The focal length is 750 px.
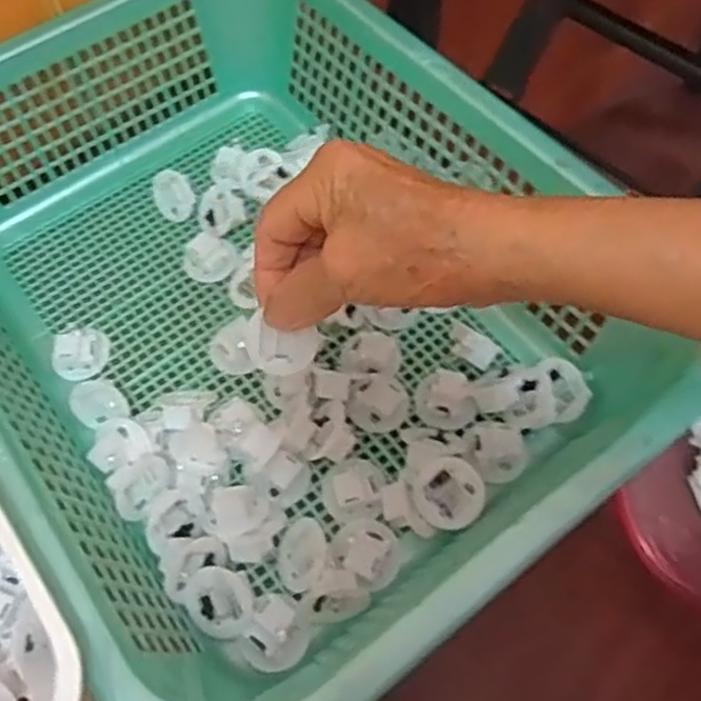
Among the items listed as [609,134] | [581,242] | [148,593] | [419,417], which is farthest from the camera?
[609,134]

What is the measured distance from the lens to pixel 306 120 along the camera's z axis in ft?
1.64

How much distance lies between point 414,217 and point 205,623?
210mm

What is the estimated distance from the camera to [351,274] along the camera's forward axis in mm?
277

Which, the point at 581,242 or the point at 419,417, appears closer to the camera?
the point at 581,242

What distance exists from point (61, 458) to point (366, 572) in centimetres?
15.1

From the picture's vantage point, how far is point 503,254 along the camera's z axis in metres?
0.26

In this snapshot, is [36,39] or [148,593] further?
[36,39]

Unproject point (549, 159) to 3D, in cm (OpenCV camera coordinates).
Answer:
(9.7, -9.4, 36.8)

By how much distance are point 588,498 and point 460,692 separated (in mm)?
121

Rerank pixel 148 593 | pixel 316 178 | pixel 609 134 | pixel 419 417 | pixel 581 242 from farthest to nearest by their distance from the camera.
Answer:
pixel 609 134 > pixel 419 417 > pixel 148 593 > pixel 316 178 > pixel 581 242

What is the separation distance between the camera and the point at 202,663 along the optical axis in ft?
1.12

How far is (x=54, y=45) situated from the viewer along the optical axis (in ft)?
1.39

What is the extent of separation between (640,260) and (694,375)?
0.284 feet

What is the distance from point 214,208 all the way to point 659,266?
285mm

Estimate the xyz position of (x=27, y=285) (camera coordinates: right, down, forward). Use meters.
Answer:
(-0.199, -0.040, 0.448)

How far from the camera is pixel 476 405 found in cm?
40.1

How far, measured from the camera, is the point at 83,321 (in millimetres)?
431

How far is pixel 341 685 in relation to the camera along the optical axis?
26.6cm

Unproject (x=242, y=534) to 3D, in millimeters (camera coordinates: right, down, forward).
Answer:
(-51, 86, 356)

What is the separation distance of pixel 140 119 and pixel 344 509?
29.3 centimetres

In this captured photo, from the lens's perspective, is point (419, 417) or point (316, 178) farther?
point (419, 417)

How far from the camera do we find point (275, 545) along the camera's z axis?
1.208 ft
